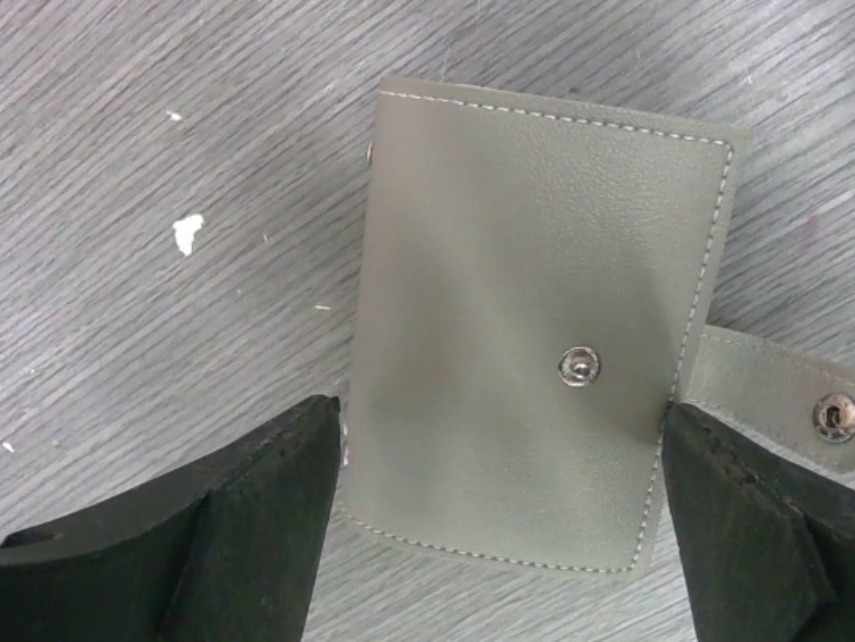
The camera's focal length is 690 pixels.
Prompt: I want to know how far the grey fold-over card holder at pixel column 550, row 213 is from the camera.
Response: Around 5 inches.

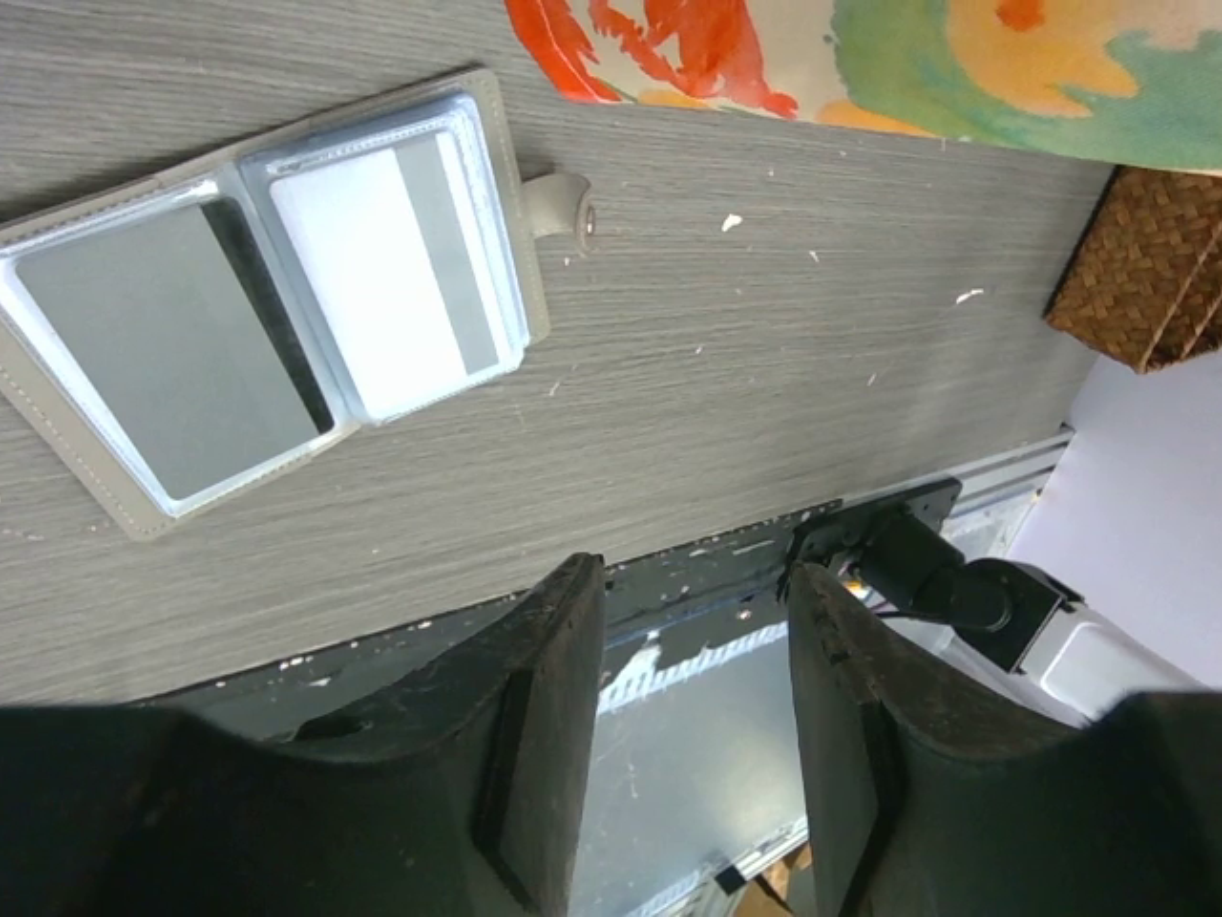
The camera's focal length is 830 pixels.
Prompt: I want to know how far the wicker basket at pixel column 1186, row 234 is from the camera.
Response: Around 21 inches.

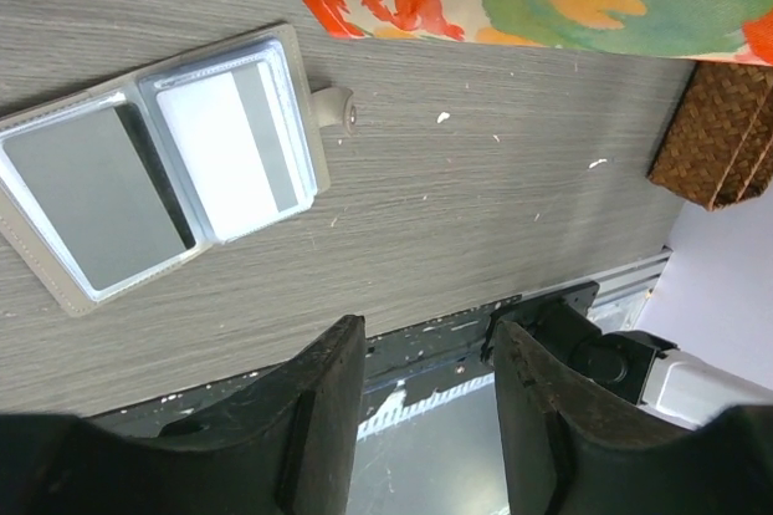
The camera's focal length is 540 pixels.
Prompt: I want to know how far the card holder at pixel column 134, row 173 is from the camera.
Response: Around 10 inches.

